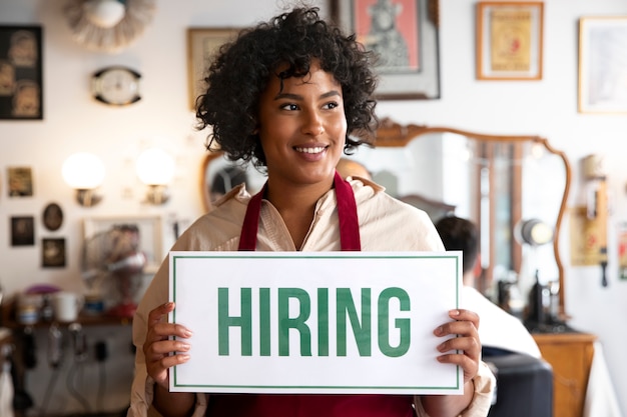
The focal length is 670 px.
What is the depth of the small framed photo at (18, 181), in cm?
385.4
